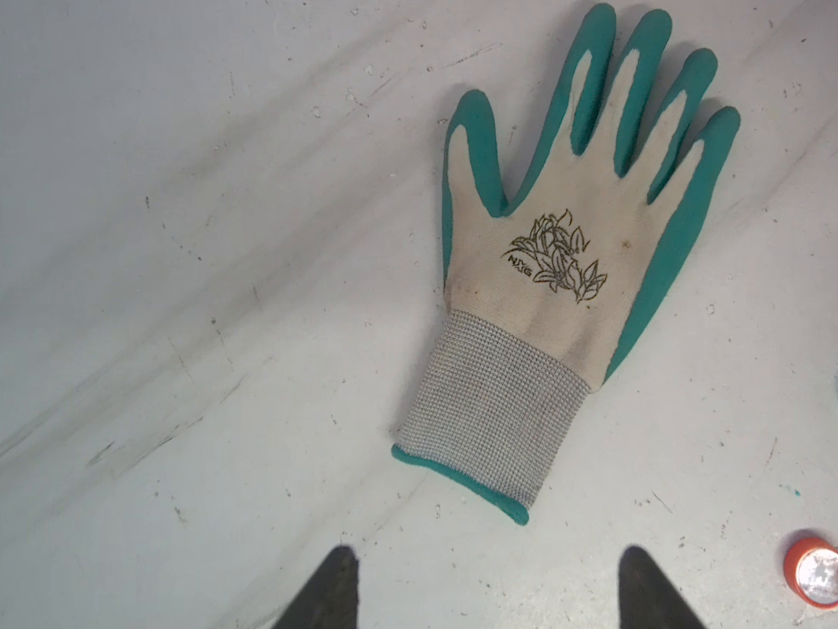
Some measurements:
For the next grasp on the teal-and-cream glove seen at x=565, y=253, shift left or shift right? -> Pretty sure it's right.
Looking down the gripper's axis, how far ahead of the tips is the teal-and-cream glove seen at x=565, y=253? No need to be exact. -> The teal-and-cream glove seen at x=565, y=253: 0.16m.
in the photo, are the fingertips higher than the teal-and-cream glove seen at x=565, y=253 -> No.
